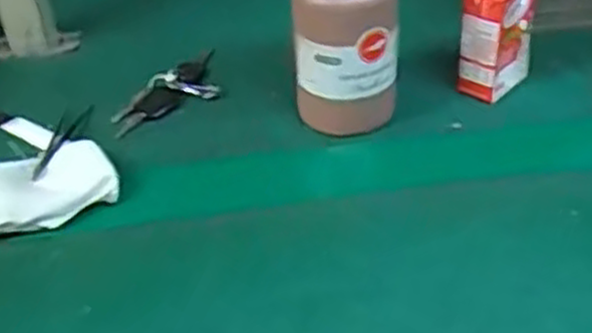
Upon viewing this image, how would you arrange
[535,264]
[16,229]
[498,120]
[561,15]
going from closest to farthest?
[535,264] → [16,229] → [498,120] → [561,15]

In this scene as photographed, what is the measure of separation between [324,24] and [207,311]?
9.99 inches

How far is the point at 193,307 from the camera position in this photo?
1.749 ft

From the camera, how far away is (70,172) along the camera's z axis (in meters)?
0.649

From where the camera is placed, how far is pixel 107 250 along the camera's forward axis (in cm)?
60.2

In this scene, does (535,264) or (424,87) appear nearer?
(535,264)

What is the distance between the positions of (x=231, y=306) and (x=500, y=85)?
0.349 meters

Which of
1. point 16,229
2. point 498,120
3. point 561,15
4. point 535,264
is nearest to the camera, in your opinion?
point 535,264

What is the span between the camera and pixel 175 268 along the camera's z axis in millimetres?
570

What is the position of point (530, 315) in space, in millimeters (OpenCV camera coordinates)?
(155, 98, 515)

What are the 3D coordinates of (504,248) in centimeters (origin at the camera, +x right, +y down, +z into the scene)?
(14.8, 5.8, 55.3)

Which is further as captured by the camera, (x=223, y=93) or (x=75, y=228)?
(x=223, y=93)

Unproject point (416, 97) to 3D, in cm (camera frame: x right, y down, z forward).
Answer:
(11.3, -6.4, 73.3)

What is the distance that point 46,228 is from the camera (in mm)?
614

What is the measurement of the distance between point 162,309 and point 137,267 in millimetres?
53

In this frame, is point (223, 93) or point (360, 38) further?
point (223, 93)

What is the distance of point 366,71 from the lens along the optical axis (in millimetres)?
654

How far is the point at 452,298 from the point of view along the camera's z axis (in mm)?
524

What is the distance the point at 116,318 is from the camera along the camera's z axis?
21.48 inches

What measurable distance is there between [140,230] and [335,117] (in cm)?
19.9

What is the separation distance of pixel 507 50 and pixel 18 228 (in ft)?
1.437

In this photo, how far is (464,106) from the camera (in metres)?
0.725

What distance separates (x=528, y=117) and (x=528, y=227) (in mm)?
167
